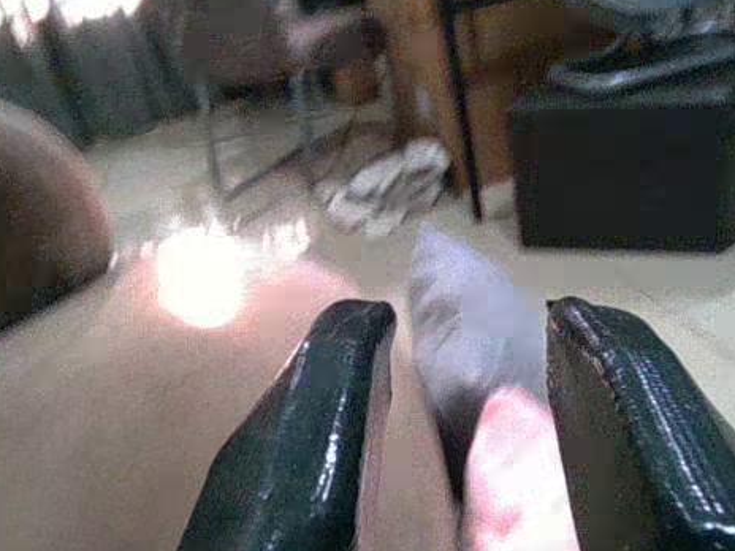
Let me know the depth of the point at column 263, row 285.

628 millimetres

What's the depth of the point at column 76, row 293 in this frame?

735 millimetres

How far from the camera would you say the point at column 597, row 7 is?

1031 millimetres

